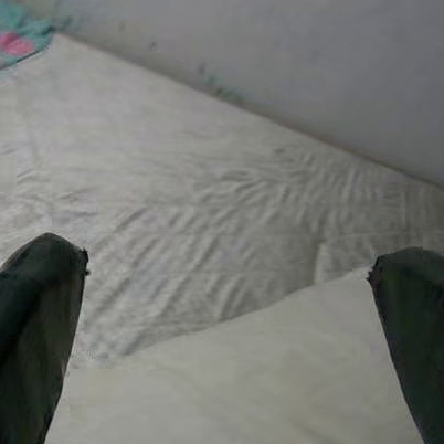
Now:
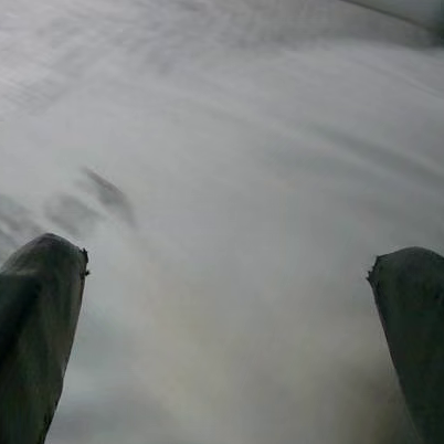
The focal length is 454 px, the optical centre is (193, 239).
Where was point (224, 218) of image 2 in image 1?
out of view
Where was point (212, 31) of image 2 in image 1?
[258, 208]
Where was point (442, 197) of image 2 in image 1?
out of view
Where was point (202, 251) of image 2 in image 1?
out of view
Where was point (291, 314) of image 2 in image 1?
out of view
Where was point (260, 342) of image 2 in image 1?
out of view
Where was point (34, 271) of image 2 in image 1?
on the gripper
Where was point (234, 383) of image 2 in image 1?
out of view
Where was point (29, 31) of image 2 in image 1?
[105, 220]
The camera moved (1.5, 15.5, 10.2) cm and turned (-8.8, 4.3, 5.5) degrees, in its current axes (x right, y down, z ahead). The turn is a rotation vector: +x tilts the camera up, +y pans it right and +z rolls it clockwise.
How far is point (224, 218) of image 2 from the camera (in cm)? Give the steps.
In image 1: out of view, so can't triangulate
Estimated depth ≈ 20.1 cm
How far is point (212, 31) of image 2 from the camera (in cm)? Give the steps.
In image 1: (258, 208)
Lens distortion: small
Without the rotation = (258, 208) rotated by (8.8, -4.3, -5.5) degrees = (218, 133)
Shift in y = 133 - 31 = 102 px
Pixels from centre = 133 - 239 = -106 px
Depth = (focal length · move down - pixels from centre · move ahead) / shift = (454 · 15.5 - (-106) · 10.2) / 102 = (7037 - (-1081.2)) / 102 = 8118.2 / 102 = 79.6 cm
